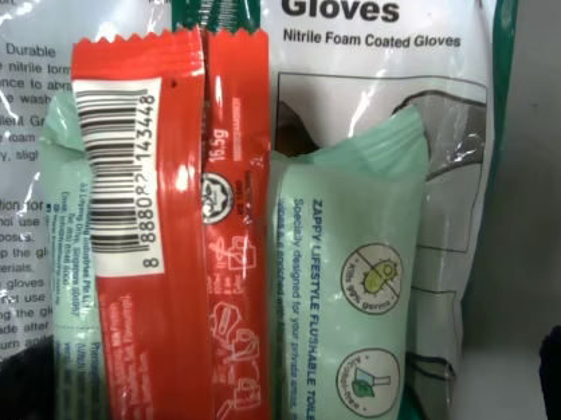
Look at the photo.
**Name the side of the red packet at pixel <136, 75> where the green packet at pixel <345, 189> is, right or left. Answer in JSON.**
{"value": "right"}

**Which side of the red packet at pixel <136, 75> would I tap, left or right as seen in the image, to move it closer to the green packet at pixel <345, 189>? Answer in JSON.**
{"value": "left"}

